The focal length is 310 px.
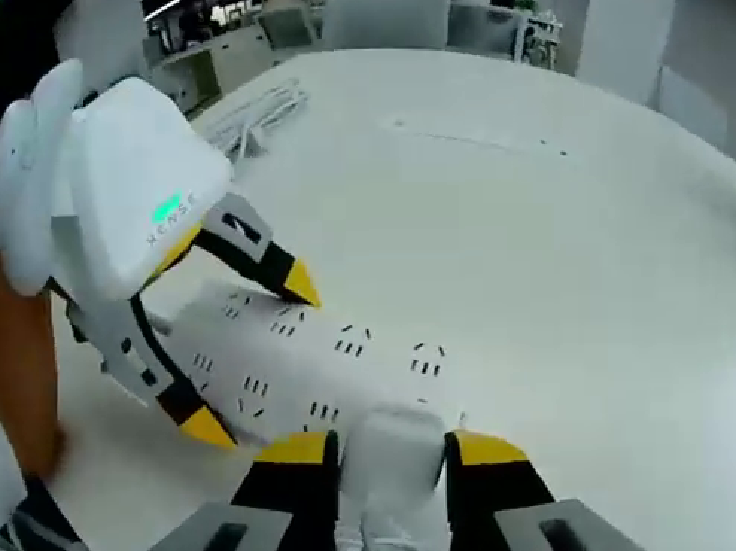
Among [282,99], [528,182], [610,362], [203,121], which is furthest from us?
[203,121]

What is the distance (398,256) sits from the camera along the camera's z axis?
25.1cm

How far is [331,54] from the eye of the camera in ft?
2.533

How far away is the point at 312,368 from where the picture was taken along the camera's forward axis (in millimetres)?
172

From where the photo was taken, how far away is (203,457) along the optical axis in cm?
16.5

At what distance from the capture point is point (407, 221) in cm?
27.6

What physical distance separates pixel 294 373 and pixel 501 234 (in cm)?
20.2

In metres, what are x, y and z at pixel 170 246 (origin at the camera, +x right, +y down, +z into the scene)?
(-0.055, -0.009, 0.075)

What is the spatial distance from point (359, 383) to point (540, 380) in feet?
0.388

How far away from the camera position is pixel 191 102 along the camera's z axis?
2510 millimetres

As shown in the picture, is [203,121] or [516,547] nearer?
[516,547]

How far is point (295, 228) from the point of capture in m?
0.285

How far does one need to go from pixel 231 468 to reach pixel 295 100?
51.4 centimetres

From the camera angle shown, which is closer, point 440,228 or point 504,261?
point 504,261

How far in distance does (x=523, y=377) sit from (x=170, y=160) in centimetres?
21.4

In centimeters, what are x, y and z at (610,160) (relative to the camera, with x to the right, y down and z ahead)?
(34.7, -18.0, 33.7)

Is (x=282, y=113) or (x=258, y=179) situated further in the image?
(x=282, y=113)

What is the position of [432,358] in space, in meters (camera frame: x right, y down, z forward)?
(0.036, 0.046, 0.169)

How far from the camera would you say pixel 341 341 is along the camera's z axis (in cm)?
18.2

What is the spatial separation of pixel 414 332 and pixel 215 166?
0.539ft

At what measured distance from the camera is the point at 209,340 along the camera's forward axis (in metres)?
0.188

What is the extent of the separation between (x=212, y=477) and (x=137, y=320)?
11.6cm

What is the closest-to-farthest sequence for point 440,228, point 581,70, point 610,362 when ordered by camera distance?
point 610,362 → point 440,228 → point 581,70
